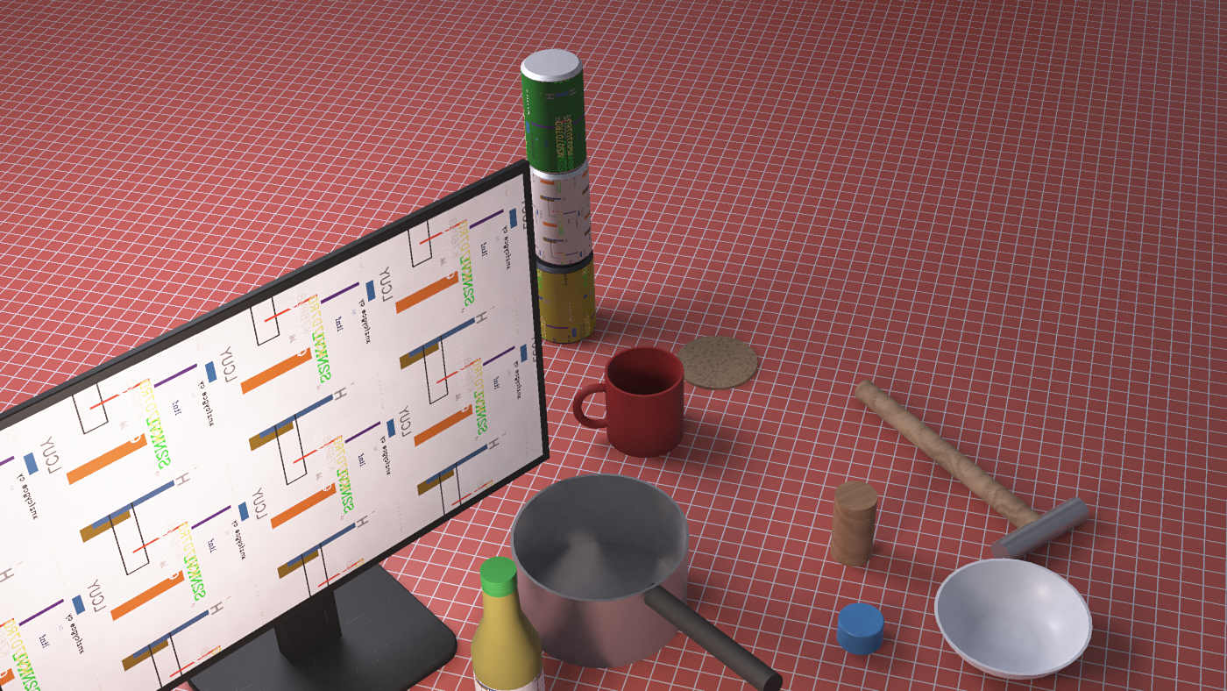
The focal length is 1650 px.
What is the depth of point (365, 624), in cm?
159.4
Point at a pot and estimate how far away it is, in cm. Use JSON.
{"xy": [613, 559], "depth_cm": 166.0}
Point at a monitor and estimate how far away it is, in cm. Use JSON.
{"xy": [278, 467], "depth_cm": 140.4}
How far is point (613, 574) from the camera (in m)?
1.645
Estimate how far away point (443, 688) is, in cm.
154.3
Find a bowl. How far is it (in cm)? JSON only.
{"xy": [1012, 618], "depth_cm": 158.6}
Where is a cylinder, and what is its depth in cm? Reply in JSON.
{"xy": [860, 629], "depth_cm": 155.1}
